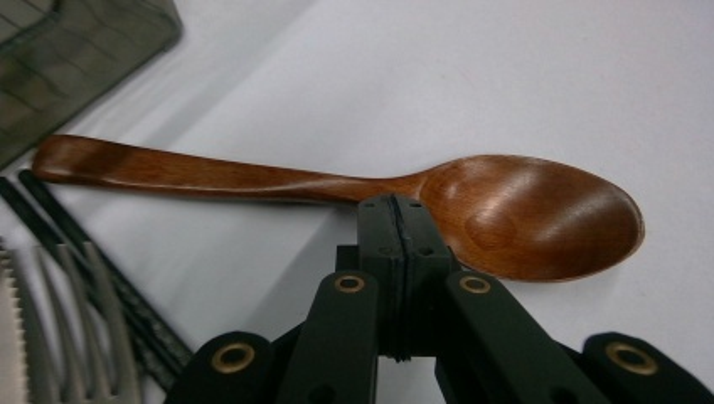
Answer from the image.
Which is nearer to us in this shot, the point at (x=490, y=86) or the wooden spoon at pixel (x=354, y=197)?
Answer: The wooden spoon at pixel (x=354, y=197), I think.
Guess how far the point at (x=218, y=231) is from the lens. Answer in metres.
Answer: About 0.119 m from the camera.
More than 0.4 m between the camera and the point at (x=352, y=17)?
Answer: no
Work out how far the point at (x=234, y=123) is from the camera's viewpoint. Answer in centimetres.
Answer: Approximately 13.4 cm.
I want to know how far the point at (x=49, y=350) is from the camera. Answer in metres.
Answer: I'd say 0.100 m.
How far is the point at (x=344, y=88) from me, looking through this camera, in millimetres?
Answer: Its depth is about 144 mm.
